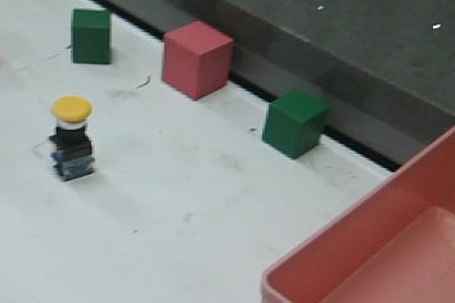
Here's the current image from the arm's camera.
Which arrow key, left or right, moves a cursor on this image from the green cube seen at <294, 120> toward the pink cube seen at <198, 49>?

left

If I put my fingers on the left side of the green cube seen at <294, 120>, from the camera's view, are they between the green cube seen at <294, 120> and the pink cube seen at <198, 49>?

yes

